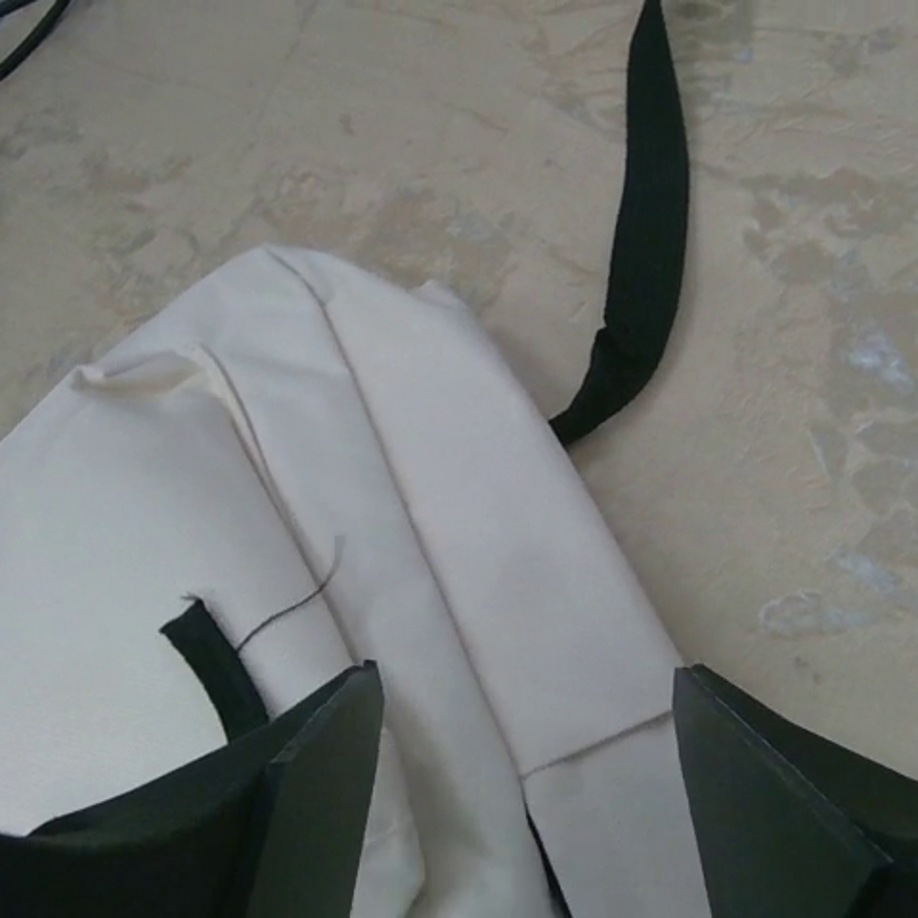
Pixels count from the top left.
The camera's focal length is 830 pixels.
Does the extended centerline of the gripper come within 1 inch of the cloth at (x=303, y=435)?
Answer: no
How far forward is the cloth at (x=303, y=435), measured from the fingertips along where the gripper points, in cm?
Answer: 10
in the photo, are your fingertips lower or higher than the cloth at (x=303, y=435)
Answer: lower
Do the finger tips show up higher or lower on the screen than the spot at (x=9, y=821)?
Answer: higher
